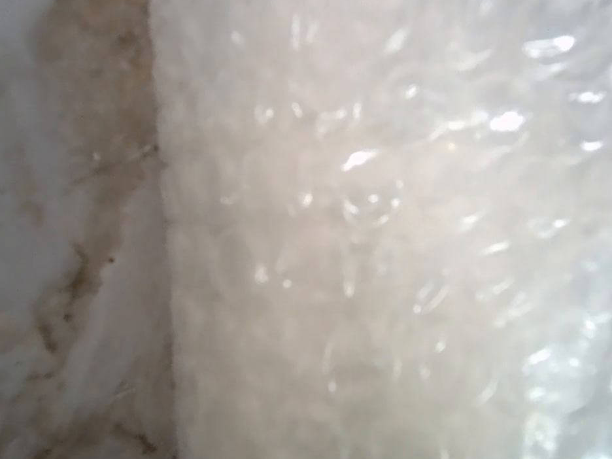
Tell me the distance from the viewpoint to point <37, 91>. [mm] 84 mm
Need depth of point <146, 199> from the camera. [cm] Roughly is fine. 9 cm
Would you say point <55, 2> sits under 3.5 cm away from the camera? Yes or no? no
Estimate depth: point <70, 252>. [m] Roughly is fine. 0.09 m
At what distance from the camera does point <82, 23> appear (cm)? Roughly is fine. 9 cm
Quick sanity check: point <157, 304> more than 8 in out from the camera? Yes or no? no
